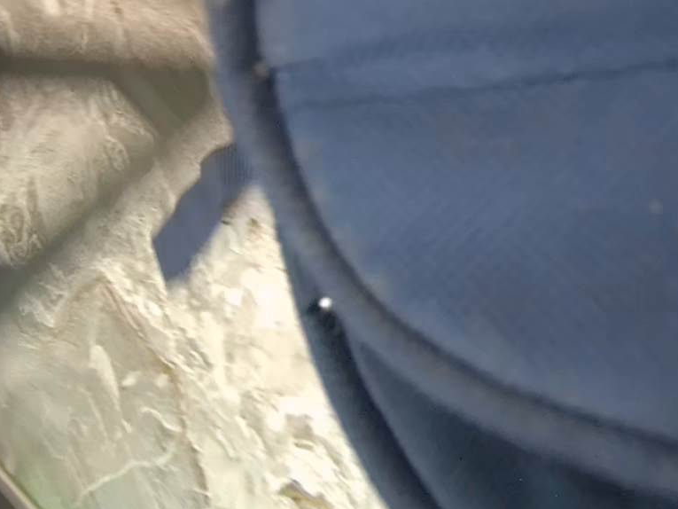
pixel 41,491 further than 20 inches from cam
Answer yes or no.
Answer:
no
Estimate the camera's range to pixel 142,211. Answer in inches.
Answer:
~11.4 inches
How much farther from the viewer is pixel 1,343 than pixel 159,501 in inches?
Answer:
~3.2 inches
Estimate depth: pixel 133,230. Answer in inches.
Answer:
~11.6 inches
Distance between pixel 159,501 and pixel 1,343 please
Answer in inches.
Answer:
~5.7 inches
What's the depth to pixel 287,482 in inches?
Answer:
~9.7 inches
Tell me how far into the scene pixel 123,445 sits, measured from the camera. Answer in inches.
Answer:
~12.4 inches
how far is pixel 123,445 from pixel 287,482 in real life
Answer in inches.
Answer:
~4.1 inches
